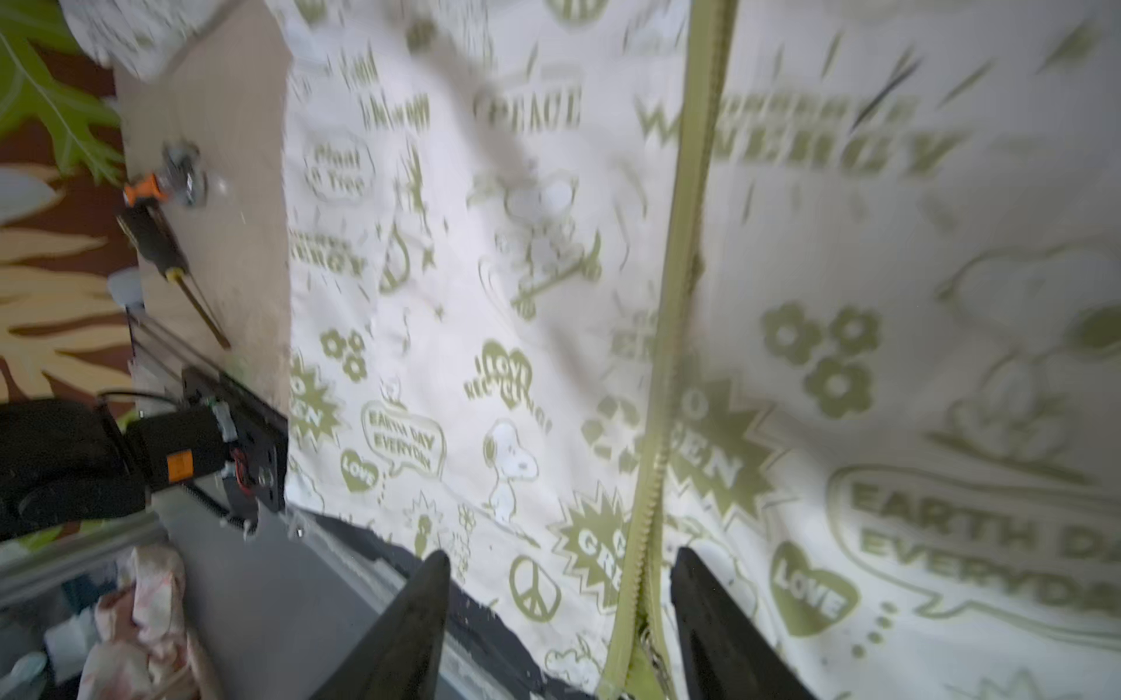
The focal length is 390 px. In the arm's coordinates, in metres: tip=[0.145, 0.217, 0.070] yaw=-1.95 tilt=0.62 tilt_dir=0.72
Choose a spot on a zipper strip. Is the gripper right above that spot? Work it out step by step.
Zipper strip: at (667, 363)
Going straight down, the gripper lands at: (655, 459)
Gap right in the picture ≈ 0.002 m
Gap up in the picture ≈ 0.036 m
Picture right, in the arm's axes = (cos(yaw), sin(yaw)) = (cos(-1.95), sin(-1.95)) = (-0.370, -0.929)
Picture up, in the arm's axes = (-sin(yaw), cos(yaw)) = (0.929, -0.370)
Move = gap right × picture right + gap up × picture up = 0.002 × (-0.370, -0.929) + 0.036 × (0.929, -0.370) = (0.033, -0.015) m
Goal = tip + move = (0.145, 0.217) + (0.033, -0.015) = (0.178, 0.202) m
Length of the move = √(0.033² + (-0.015)²) = 0.036 m
Lined up (within 0.02 m)? 0.036 ≥ 0.02, so no
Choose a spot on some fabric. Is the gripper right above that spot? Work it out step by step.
Fabric: at (893, 485)
Going straight down, the gripper lands at: (655, 459)
Gap right in the picture ≈ 0.070 m
Gap up in the picture ≈ 0.010 m, ignoring height (the point only appears below the landing spot because of the viewpoint)
Picture right, in the arm's axes = (cos(yaw), sin(yaw)) = (cos(-1.95), sin(-1.95)) = (-0.370, -0.929)
Picture up, in the arm's axes = (-sin(yaw), cos(yaw)) = (0.929, -0.370)
Move = gap right × picture right + gap up × picture up = 0.070 × (-0.370, -0.929) + 0.010 × (0.929, -0.370) = (-0.017, -0.069) m
Goal = tip + move = (0.145, 0.217) + (-0.017, -0.069) = (0.128, 0.148) m
Length of the move = √((-0.017)² + (-0.069)²) = 0.071 m
Lined up (within 0.02 m)? 0.071 ≥ 0.02, so no
